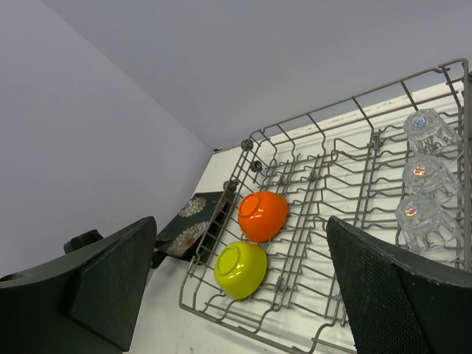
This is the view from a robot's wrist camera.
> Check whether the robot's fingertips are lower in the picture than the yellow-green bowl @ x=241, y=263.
no
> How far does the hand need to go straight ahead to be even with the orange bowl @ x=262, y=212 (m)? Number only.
0.237
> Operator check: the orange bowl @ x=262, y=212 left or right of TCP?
right
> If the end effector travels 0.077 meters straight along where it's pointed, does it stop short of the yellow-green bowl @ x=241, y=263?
yes
